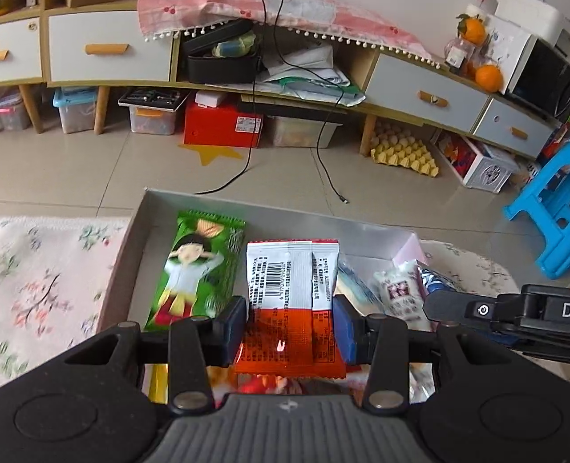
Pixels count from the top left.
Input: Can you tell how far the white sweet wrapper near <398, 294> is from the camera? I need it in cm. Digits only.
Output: 26
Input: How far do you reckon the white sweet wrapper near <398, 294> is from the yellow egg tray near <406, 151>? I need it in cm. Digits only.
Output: 102
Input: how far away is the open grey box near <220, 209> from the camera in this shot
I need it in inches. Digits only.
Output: 11
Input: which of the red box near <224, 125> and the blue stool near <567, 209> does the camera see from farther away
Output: blue stool
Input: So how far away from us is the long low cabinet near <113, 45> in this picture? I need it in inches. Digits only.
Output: 26
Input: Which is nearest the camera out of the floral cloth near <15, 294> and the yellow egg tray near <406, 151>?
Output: floral cloth
